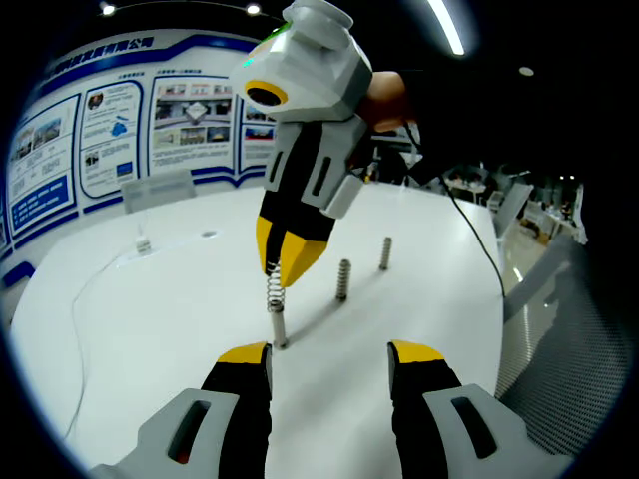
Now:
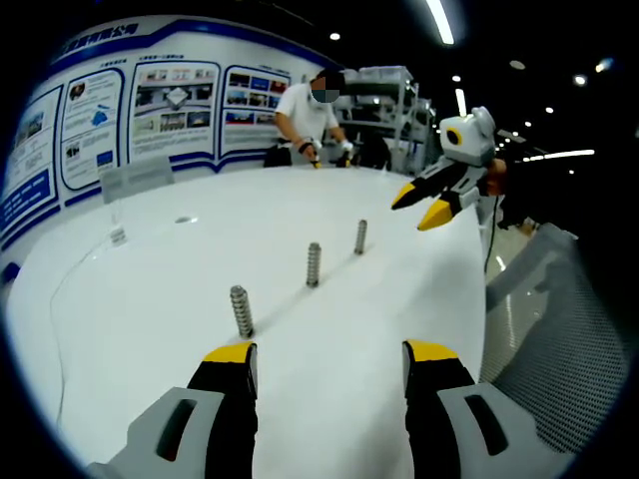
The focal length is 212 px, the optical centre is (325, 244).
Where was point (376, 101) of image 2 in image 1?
hidden
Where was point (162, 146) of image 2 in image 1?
[182, 159]
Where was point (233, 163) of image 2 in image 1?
[253, 178]
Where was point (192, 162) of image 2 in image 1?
[213, 176]
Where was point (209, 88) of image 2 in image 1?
[227, 103]
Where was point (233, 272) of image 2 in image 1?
[258, 287]
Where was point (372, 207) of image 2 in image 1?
[396, 224]
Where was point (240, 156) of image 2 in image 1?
[259, 171]
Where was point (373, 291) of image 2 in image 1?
[399, 305]
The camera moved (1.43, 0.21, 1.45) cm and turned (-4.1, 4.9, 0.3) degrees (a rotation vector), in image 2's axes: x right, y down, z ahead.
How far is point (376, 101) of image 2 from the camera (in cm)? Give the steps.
Match in image 1: hidden, so can't triangulate
Estimated depth ≈ 260.9 cm
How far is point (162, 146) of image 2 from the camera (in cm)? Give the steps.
Match in image 1: (182, 159)
Lens distortion: too large to triangulate
Estimated depth ≈ 137.2 cm
